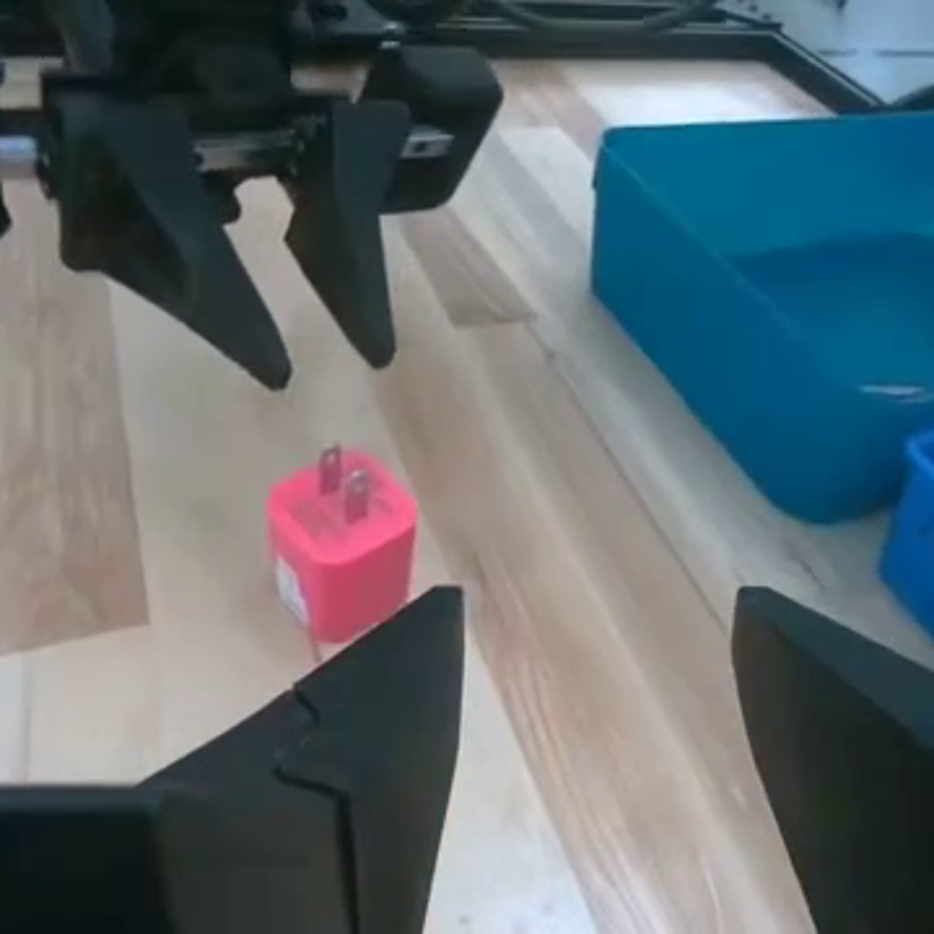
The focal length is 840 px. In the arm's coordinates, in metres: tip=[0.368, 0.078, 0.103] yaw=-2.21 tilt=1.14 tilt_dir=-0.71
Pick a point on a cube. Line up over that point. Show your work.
Cube: at (335, 543)
Going straight down, the gripper lands at: (481, 918)
Gap right in the picture ≈ -0.046 m
Gap up in the picture ≈ 0.078 m
Picture right, in the arm's axes = (cos(yaw), sin(yaw)) = (cos(-2.21), sin(-2.21)) = (-0.597, -0.803)
Picture up, in the arm's axes = (-sin(yaw), cos(yaw)) = (0.803, -0.597)
Move = gap right * picture right + gap up * picture up = -0.046 * (-0.597, -0.803) + 0.078 * (0.803, -0.597) = (0.090, -0.010) m
Target = tip + move = (0.368, 0.078) + (0.090, -0.010) = (0.458, 0.068) m
Distance to move = sqrt(0.090^2 + (-0.010)^2) = 0.091 m
Lined up before moving (within 0.02 m)? 0.091 >= 0.02, so no
